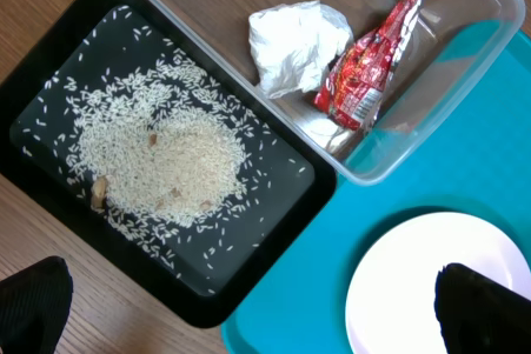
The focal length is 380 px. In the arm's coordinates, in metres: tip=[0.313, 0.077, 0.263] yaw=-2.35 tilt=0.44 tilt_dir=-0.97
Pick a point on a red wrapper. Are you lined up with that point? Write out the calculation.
Red wrapper: at (350, 95)
Going straight down, the gripper lands at: (229, 172)
Error right in the picture ≈ 0.105 m
Error up in the picture ≈ 0.071 m
Picture right, in the arm's axes = (cos(yaw), sin(yaw)) = (cos(-2.35), sin(-2.35)) = (-0.703, -0.711)
Picture up, in the arm's axes = (-sin(yaw), cos(yaw)) = (0.711, -0.703)
Move = error right · picture right + error up · picture up = 0.105 · (-0.703, -0.711) + 0.071 · (0.711, -0.703) = (-0.023, -0.125) m
Goal = tip + move = (0.313, 0.077) + (-0.023, -0.125) = (0.290, -0.048) m
Length of the move = √((-0.023)² + (-0.125)²) = 0.127 m
Lined up (within 0.02 m)? 0.127 ≥ 0.02, so no
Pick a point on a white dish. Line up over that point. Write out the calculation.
White dish: at (436, 240)
Going straight down, the gripper lands at: (229, 172)
Error right in the picture ≈ 0.203 m
Error up in the picture ≈ -0.065 m
Picture right, in the arm's axes = (cos(yaw), sin(yaw)) = (cos(-2.35), sin(-2.35)) = (-0.703, -0.711)
Picture up, in the arm's axes = (-sin(yaw), cos(yaw)) = (0.711, -0.703)
Move = error right · picture right + error up · picture up = 0.203 · (-0.703, -0.711) + (-0.065) · (0.711, -0.703) = (-0.189, -0.099) m
Goal = tip + move = (0.313, 0.077) + (-0.189, -0.099) = (0.124, -0.022) m
Length of the move = √((-0.189)² + (-0.099)²) = 0.213 m
Lined up before moving (within 0.02 m)? 0.213 ≥ 0.02, so no
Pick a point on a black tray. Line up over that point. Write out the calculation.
Black tray: at (203, 306)
Going straight down, the gripper lands at: (229, 172)
Error right in the picture ≈ -0.023 m
Error up in the picture ≈ -0.126 m
Picture right, in the arm's axes = (cos(yaw), sin(yaw)) = (cos(-2.35), sin(-2.35)) = (-0.703, -0.711)
Picture up, in the arm's axes = (-sin(yaw), cos(yaw)) = (0.711, -0.703)
Move = error right · picture right + error up · picture up = -0.023 · (-0.703, -0.711) + (-0.126) · (0.711, -0.703) = (-0.073, 0.105) m
Goal = tip + move = (0.313, 0.077) + (-0.073, 0.105) = (0.240, 0.182) m
Length of the move = √((-0.073)² + 0.105²) = 0.128 m
Lined up before moving (within 0.02 m)? 0.128 ≥ 0.02, so no
